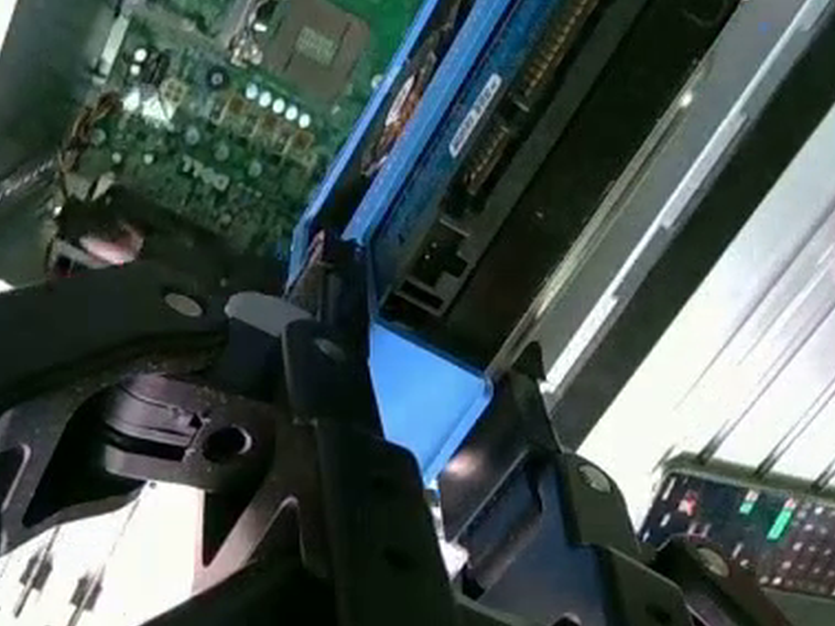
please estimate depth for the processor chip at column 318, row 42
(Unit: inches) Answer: 16.9 inches
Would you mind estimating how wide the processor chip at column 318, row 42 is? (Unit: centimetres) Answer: 4.3 centimetres
